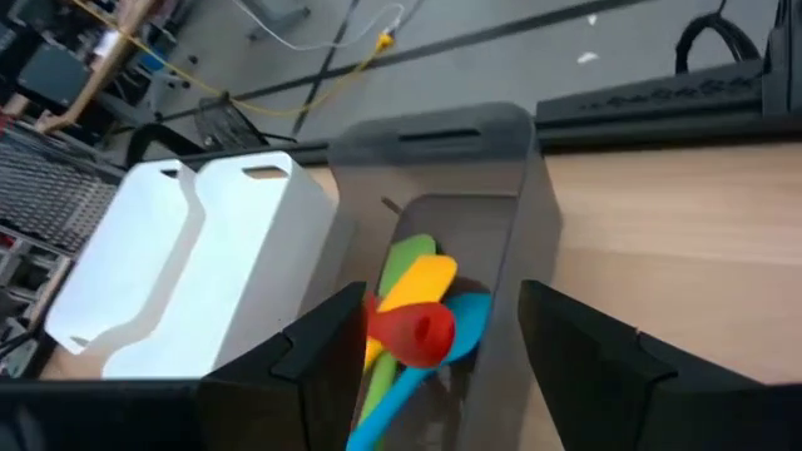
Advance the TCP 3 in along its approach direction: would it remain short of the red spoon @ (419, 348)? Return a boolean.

False

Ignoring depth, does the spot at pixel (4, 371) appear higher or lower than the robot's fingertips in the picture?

Lower

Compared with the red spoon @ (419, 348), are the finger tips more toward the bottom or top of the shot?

Top

